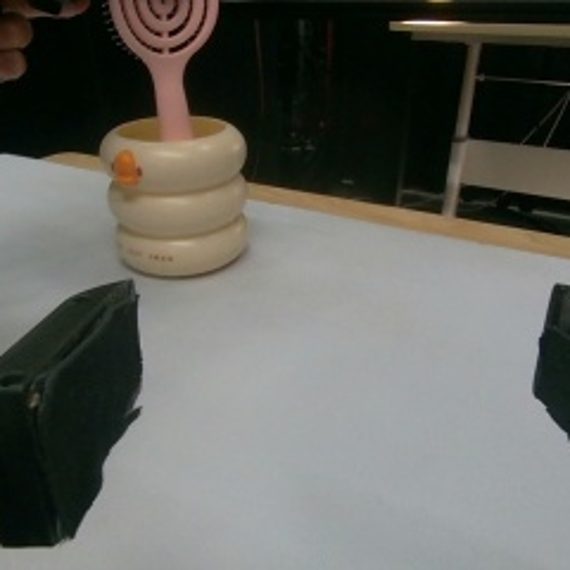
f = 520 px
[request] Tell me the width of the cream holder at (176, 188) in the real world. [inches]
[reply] 3.7 in or so.
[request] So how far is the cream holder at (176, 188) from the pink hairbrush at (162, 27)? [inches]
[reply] About 3.9 in apart.
